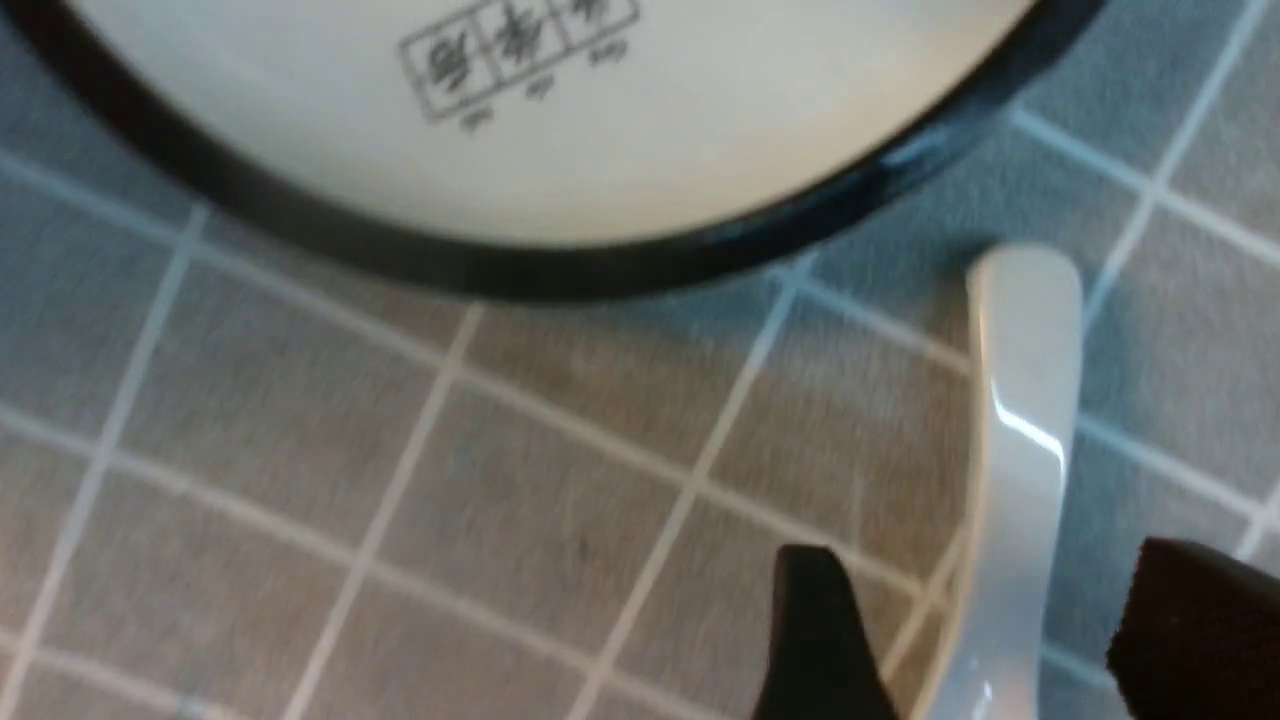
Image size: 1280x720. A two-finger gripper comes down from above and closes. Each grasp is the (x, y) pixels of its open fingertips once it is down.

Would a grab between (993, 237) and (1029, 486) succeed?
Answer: No

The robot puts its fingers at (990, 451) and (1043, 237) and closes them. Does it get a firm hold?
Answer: No

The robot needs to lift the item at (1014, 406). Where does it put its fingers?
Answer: [[900, 423], [1134, 404]]

